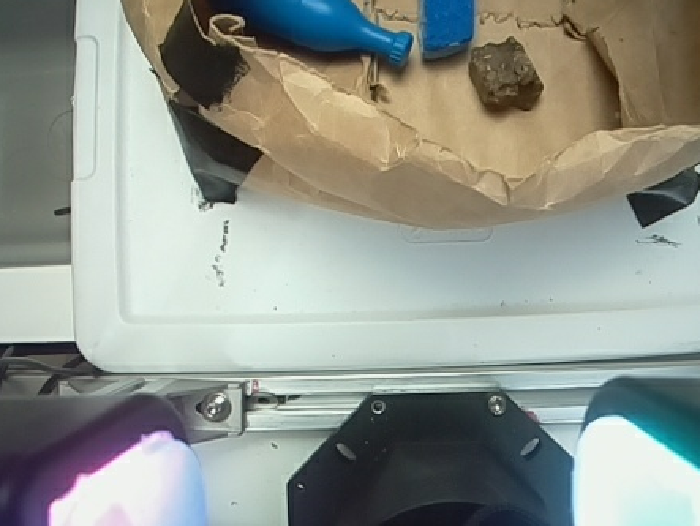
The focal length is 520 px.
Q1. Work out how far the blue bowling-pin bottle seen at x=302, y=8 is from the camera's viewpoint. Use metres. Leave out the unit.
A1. 0.255

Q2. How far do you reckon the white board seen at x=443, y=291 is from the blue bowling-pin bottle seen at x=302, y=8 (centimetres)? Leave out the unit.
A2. 16.1

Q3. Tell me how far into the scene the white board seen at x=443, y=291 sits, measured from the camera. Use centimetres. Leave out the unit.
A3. 27.2

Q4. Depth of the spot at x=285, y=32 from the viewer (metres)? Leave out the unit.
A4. 0.263

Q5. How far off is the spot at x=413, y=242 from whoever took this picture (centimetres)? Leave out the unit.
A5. 27.3

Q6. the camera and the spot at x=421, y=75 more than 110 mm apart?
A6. yep

